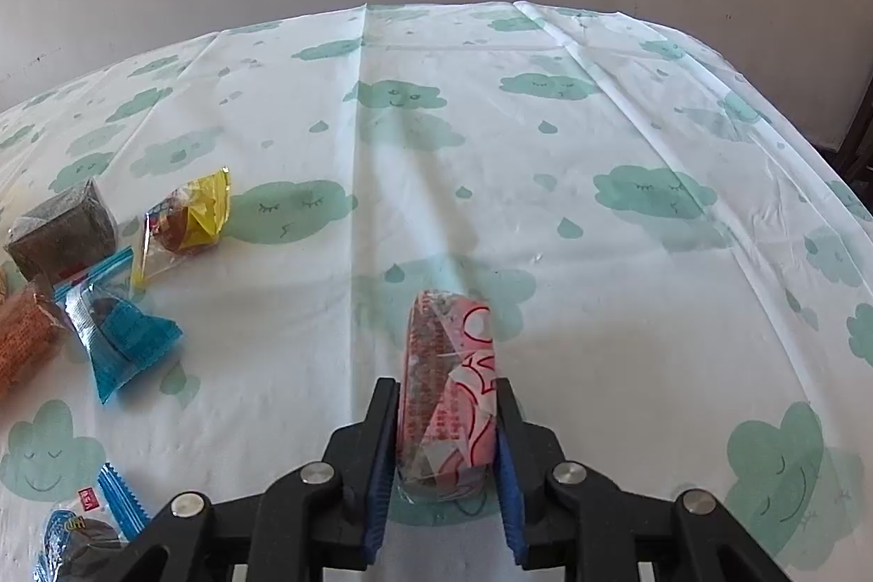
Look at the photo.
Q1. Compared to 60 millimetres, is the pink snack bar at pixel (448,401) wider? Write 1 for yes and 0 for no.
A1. 0

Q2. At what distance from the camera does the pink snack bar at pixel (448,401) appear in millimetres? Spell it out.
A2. ninety-nine millimetres

